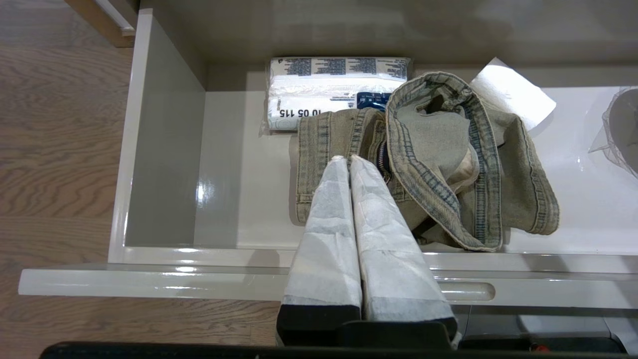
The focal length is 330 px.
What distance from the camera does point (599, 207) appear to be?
0.42 meters

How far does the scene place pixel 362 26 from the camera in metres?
0.36

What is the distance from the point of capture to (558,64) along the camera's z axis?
1.439 ft

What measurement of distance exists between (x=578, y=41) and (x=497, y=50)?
0.09 meters

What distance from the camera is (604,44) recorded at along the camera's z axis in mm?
392

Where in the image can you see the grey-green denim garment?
(448, 165)

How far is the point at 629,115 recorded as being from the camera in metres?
0.43

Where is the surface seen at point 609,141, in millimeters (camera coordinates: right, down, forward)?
(394, -55, 432)

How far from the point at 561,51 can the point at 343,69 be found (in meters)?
0.28

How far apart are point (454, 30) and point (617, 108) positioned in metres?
0.27

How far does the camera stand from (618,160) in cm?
42.8

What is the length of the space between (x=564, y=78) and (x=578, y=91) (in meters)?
0.03

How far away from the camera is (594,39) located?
0.38 meters

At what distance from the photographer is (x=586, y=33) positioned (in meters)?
0.37

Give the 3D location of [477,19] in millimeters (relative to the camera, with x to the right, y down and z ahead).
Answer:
(171, -176, 345)

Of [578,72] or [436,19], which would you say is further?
[578,72]

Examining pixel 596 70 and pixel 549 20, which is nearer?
pixel 549 20
